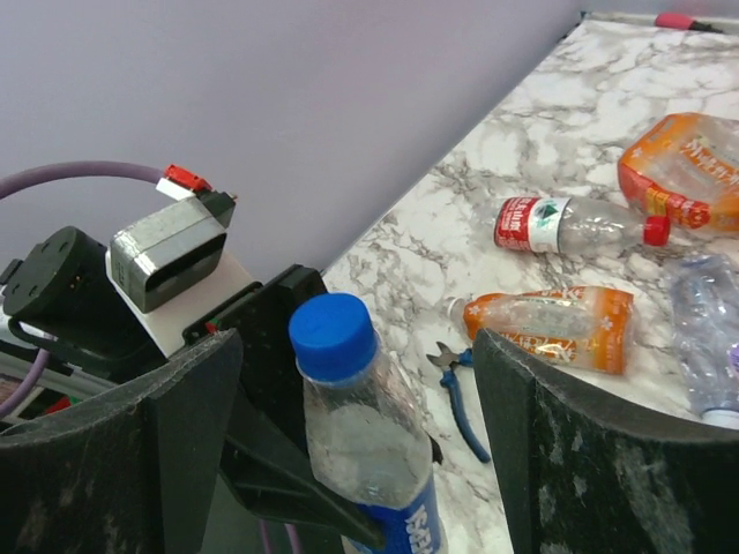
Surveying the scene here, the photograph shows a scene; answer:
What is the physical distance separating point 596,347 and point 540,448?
0.404 meters

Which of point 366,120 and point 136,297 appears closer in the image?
point 136,297

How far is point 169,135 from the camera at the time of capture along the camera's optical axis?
60.3 centimetres

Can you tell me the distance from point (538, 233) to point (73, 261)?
1.521ft

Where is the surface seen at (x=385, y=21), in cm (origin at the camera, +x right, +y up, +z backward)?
(1.8, 38.0, -65.8)

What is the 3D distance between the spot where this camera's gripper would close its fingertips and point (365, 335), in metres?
0.007

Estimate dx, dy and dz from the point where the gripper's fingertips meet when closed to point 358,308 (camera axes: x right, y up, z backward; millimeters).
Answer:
(1, 10, -11)

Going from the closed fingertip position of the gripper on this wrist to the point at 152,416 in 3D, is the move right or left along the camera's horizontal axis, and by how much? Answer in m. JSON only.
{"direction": "left", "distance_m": 0.038}

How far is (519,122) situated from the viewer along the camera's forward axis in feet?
2.358

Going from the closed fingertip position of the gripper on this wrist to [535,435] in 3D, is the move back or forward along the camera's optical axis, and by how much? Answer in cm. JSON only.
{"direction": "back", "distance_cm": 5.8}

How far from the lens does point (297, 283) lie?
9.15 inches

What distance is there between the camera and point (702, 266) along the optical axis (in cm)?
42.5

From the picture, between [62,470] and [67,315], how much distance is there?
20.3 cm

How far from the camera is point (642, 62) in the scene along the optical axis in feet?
2.117

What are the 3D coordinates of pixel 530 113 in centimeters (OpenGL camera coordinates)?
(25.0, 26.5, -71.5)

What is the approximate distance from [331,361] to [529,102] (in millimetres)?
713

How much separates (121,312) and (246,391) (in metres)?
0.087

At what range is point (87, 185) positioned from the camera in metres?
0.587

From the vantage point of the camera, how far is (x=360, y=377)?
16.1cm

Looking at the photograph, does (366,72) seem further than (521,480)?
Yes

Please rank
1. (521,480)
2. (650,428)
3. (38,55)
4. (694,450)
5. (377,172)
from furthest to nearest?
(377,172) > (38,55) > (521,480) > (650,428) > (694,450)

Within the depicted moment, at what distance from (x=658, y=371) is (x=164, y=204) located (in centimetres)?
64.5

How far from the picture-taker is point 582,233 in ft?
1.648

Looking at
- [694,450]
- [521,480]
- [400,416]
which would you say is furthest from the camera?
[400,416]

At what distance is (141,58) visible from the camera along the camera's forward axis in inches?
21.47

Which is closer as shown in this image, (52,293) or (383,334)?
(52,293)

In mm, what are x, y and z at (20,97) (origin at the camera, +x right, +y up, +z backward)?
(-403, 209, -511)
